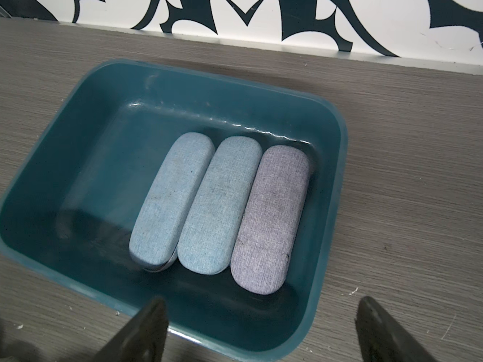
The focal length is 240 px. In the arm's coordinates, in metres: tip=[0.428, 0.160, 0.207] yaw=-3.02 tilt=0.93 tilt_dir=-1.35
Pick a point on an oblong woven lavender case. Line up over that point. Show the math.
Oblong woven lavender case: at (260, 261)
Going straight down, the gripper lands at: (288, 302)
Error right in the image ≈ -0.026 m
Error up in the image ≈ 0.033 m
Image right, in the arm's axes = (cos(yaw), sin(yaw)) = (cos(-3.02), sin(-3.02)) = (-0.993, -0.121)
Image up, in the arm's axes = (-sin(yaw), cos(yaw)) = (0.121, -0.993)
Move = error right × image right + error up × image up = -0.026 × (-0.993, -0.121) + 0.033 × (0.121, -0.993) = (0.030, -0.030) m
New position = tip + move = (0.428, 0.160) + (0.030, -0.030) = (0.458, 0.130) m
Length of the move = √(0.030² + (-0.030)²) = 0.042 m
Lined up to begin with (within 0.02 m)? 0.042 ≥ 0.02, so no
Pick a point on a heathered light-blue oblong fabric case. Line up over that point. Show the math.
Heathered light-blue oblong fabric case: at (159, 224)
Going straight down, the gripper lands at: (288, 302)
Error right in the image ≈ -0.138 m
Error up in the image ≈ 0.070 m
Image right, in the arm's axes = (cos(yaw), sin(yaw)) = (cos(-3.02), sin(-3.02)) = (-0.993, -0.121)
Image up, in the arm's axes = (-sin(yaw), cos(yaw)) = (0.121, -0.993)
Move = error right × image right + error up × image up = -0.138 × (-0.993, -0.121) + 0.070 × (0.121, -0.993) = (0.146, -0.053) m
New position = tip + move = (0.428, 0.160) + (0.146, -0.053) = (0.574, 0.107) m
Length of the move = √(0.146² + (-0.053)²) = 0.155 m
Lined up to begin with (within 0.02 m)? 0.155 ≥ 0.02, so no
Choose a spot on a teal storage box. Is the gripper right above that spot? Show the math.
Teal storage box: at (70, 204)
Going straight down, the gripper lands at: (288, 302)
Error right in the image ≈ -0.281 m
Error up in the image ≈ 0.103 m
Image right, in the arm's axes = (cos(yaw), sin(yaw)) = (cos(-3.02), sin(-3.02)) = (-0.993, -0.121)
Image up, in the arm's axes = (-sin(yaw), cos(yaw)) = (0.121, -0.993)
Move = error right × image right + error up × image up = -0.281 × (-0.993, -0.121) + 0.103 × (0.121, -0.993) = (0.291, -0.068) m
New position = tip + move = (0.428, 0.160) + (0.291, -0.068) = (0.719, 0.092) m
Length of the move = √(0.291² + (-0.068)²) = 0.299 m
Lined up (within 0.02 m)? 0.299 ≥ 0.02, so no
